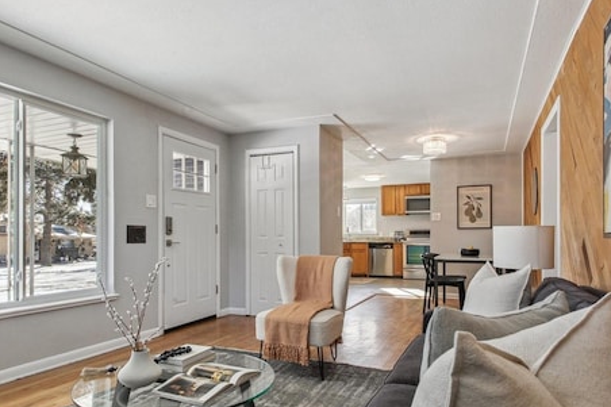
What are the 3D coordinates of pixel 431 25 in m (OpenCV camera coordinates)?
(0.82, -1.15, 2.71)

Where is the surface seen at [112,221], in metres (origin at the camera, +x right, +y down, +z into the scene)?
(-1.78, 0.17, 3.69)

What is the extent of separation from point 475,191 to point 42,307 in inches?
250

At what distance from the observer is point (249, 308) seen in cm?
520

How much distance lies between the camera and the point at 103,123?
378 cm

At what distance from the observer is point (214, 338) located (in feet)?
13.1

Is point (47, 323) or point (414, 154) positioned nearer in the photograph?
point (47, 323)

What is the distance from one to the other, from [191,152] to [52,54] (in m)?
1.88

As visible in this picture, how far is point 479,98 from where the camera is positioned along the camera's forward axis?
4069 mm

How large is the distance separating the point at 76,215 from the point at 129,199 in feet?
1.67

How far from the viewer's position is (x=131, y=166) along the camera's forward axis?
3.96m

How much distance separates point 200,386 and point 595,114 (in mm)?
2361

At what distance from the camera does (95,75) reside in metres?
3.49

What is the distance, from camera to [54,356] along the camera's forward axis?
3096mm

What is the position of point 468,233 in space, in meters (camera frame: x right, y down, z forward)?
(2.80, 0.53, 6.97)

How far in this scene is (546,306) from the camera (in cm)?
130

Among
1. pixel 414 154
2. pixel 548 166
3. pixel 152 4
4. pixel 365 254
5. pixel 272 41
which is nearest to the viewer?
pixel 152 4

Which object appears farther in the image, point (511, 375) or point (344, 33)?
point (344, 33)

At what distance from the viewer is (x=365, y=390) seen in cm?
265

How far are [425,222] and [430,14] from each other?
8.13m

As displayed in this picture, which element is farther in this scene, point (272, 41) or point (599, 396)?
point (272, 41)

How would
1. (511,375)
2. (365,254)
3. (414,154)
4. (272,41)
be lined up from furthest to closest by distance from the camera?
(365,254), (414,154), (272,41), (511,375)

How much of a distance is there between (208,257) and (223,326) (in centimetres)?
89
